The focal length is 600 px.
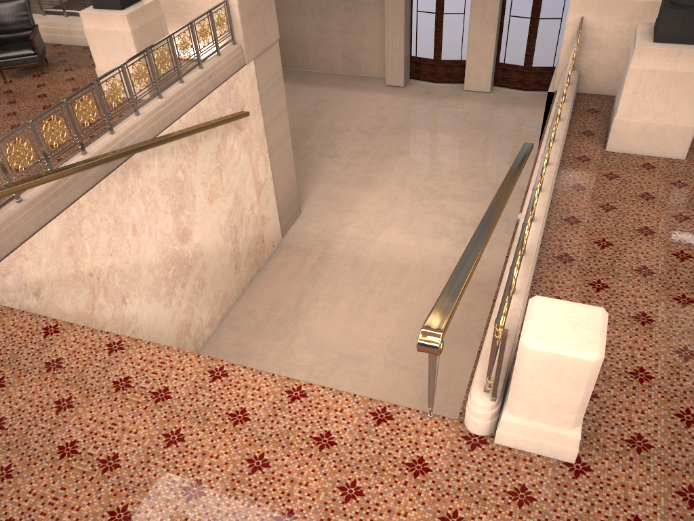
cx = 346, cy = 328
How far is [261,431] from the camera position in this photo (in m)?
3.58

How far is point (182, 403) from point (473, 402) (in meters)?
1.80

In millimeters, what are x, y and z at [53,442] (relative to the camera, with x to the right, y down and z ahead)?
(-1778, 687, 3614)

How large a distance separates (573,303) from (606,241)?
1.99 m

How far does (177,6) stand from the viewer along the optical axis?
7.78 m

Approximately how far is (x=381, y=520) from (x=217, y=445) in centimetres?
107

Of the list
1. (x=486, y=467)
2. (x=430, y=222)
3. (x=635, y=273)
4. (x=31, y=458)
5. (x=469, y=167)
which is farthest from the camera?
(x=469, y=167)

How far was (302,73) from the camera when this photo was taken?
1550 centimetres

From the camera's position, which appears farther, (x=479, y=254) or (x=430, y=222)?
(x=430, y=222)

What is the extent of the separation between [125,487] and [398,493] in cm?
153

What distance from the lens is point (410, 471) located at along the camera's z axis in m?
3.33

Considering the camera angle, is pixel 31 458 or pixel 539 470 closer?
pixel 539 470

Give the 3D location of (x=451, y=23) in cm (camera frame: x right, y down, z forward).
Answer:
(237, -690, 1349)

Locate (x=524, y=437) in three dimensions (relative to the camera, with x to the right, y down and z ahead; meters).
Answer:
(0.98, 0.60, 3.31)

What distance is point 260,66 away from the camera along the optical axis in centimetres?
834

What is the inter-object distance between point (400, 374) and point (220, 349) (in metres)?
2.54

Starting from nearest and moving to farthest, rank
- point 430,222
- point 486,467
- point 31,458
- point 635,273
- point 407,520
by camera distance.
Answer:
point 407,520 < point 486,467 < point 31,458 < point 635,273 < point 430,222

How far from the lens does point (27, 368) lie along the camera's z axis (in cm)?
409

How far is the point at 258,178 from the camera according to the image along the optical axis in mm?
8924

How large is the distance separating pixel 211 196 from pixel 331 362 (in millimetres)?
2695

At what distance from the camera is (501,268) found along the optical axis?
9.28m

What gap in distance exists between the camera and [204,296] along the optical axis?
8.16m

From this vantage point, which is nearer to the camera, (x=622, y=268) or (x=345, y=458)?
(x=345, y=458)
